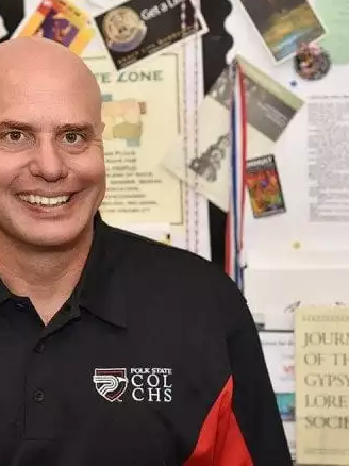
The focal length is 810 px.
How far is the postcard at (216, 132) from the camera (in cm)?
133.9
